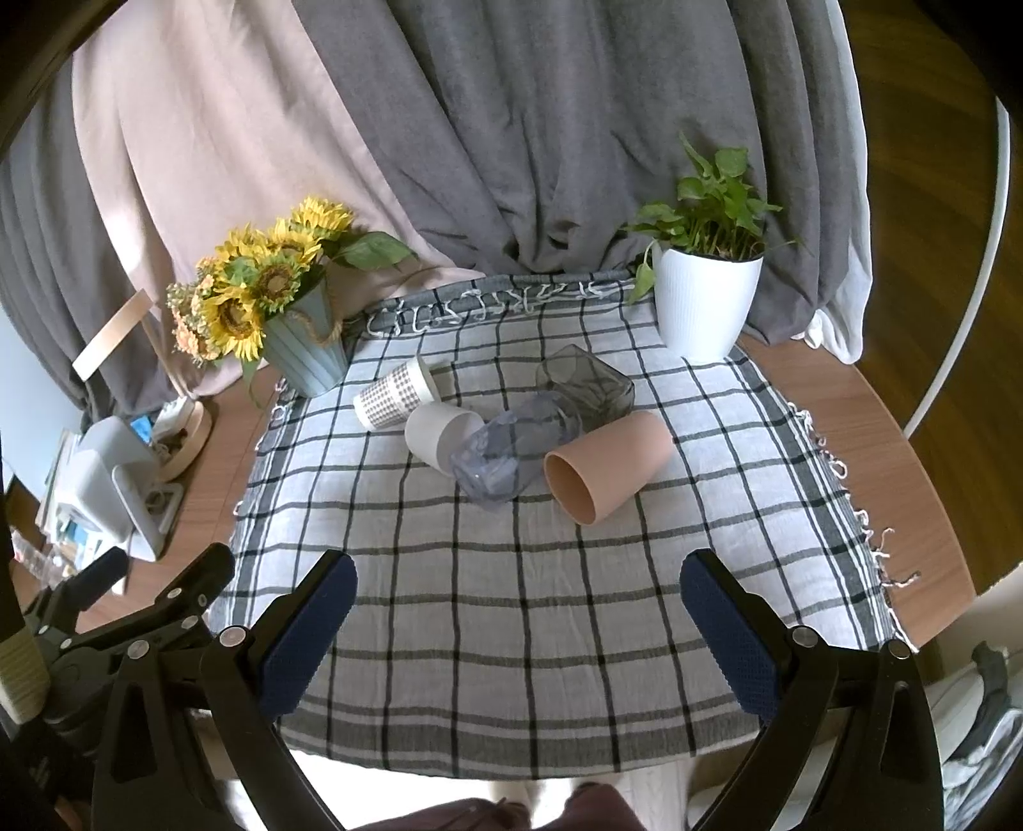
Dragging the sunflower pot at column 304, row 344 to the left in the image: away from the centre or toward the centre?
away from the centre
If the photo were mistakenly rotated 180 degrees and then flipped top-to-bottom, which side of centre would the white plant pot at column 701, row 295 be on, right or left?
left
